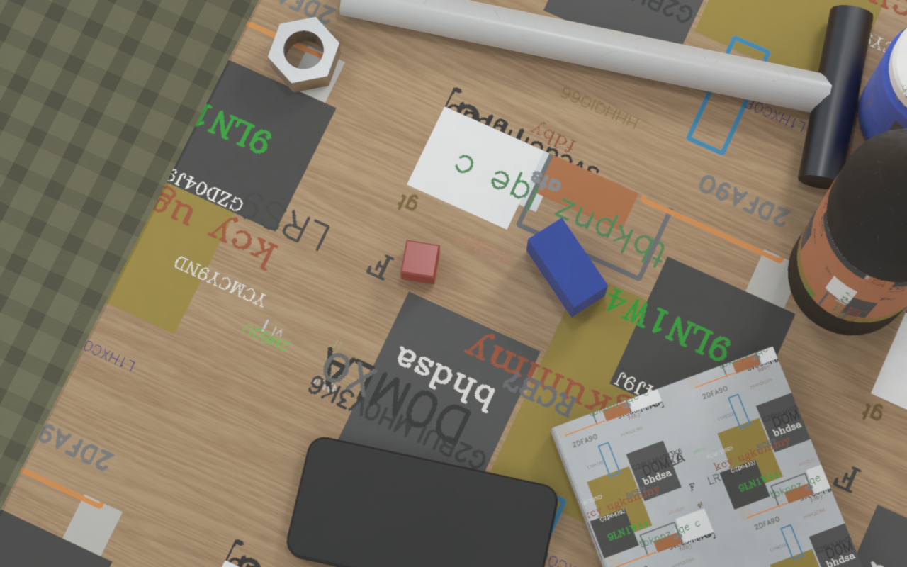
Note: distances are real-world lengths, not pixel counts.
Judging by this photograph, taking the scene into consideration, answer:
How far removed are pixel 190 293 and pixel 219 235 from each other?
0.130 ft

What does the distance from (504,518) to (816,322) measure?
223mm

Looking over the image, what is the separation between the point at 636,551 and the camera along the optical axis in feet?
4.472

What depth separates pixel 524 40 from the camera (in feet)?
4.670

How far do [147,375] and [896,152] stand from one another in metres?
0.475

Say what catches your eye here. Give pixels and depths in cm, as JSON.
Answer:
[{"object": "phone", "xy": [414, 512], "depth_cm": 137.6}, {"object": "block", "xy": [566, 267], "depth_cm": 138.5}]

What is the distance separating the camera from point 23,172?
2324 millimetres

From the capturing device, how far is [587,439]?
4.518ft

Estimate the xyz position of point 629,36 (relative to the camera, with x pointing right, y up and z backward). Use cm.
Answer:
(10.7, 15.1, -142.4)

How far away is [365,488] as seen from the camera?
1.379m

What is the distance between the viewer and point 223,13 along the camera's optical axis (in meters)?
2.360

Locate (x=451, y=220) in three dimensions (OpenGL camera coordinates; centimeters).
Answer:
(-0.2, 3.8, -142.2)

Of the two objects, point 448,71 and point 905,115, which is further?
point 448,71

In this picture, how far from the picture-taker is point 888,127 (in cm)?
137.8

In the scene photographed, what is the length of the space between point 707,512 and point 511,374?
0.469ft

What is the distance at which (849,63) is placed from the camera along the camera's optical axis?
141.6 centimetres
